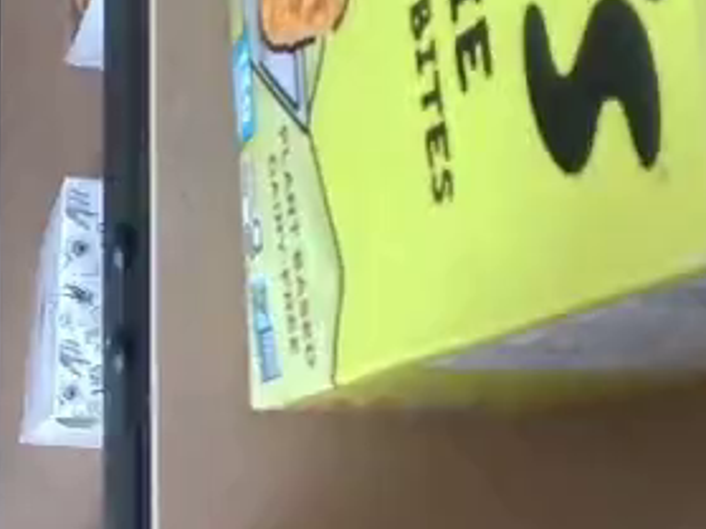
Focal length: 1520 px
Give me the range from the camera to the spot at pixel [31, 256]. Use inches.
Around 36.0 in.
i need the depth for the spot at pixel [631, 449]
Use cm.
I'd estimate 28.5 cm.
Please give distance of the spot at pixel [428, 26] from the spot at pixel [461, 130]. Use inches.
Around 0.6 in, point to point.
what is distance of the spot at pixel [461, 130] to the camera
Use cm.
I'd say 18.2 cm.
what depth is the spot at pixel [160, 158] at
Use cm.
Somewhere near 27.8 cm.
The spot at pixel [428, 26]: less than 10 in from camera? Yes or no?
Yes.
